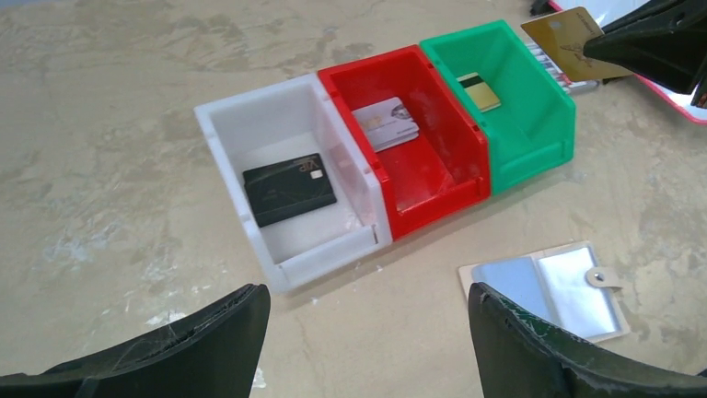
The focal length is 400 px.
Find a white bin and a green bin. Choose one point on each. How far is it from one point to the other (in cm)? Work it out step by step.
White bin: pixel (226, 124), depth ≈ 37.5 cm
Green bin: pixel (536, 114), depth ≈ 46.6 cm
Gap in the image plane ≈ 33.1 cm
Depth gap = 46.6 - 37.5 = 9.1 cm
Total distance = sqrt(gap in the image plane^2 + depth gap^2) = sqrt(33.1^2 + 9.1^2) = 34.3 cm
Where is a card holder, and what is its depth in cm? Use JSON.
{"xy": [544, 290], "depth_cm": 40.5}
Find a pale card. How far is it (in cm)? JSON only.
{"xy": [388, 124], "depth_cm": 46.2}
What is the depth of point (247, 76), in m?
0.48
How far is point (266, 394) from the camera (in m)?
0.34
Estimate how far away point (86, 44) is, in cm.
46.3
